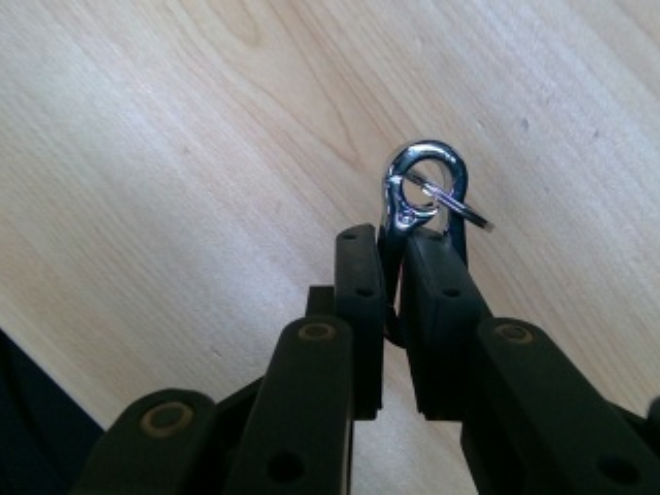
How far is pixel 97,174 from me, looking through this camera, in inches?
6.0
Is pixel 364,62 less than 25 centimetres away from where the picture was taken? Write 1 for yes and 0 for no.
1
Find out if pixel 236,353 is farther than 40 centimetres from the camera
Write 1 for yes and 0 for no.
0
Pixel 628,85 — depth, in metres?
0.133
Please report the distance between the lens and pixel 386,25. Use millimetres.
136
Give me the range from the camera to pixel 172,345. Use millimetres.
160
